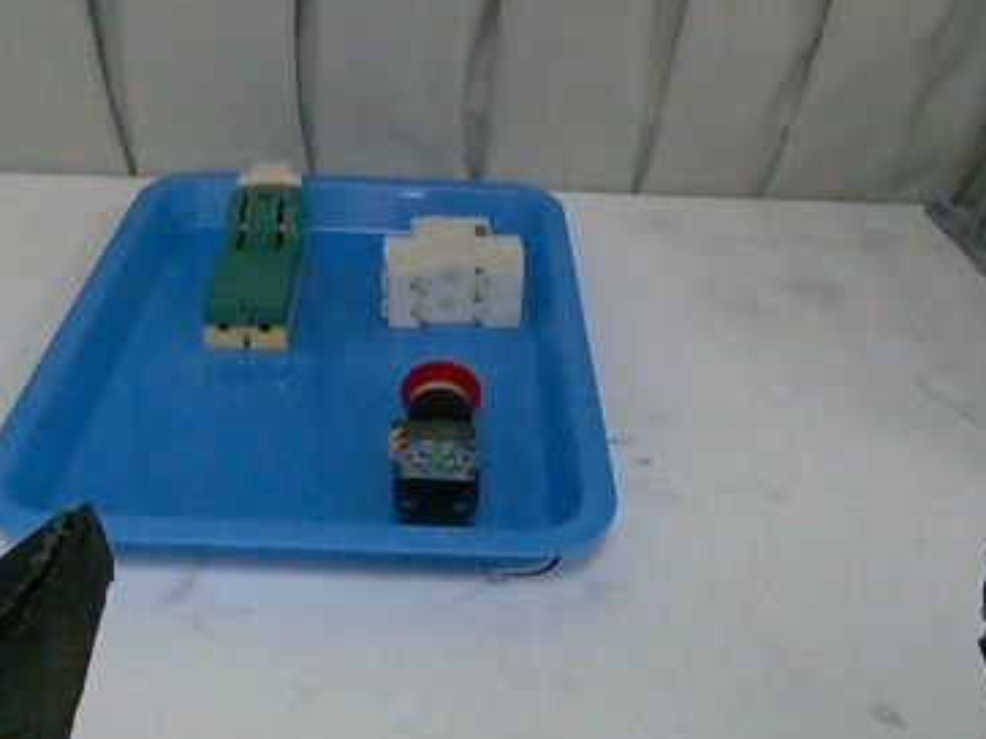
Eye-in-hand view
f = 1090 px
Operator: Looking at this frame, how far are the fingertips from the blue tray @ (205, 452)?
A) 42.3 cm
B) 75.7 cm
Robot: A)
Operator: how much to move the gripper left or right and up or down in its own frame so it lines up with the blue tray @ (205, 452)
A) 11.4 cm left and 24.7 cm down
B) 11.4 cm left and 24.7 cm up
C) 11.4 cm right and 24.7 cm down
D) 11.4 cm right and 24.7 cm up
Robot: A)
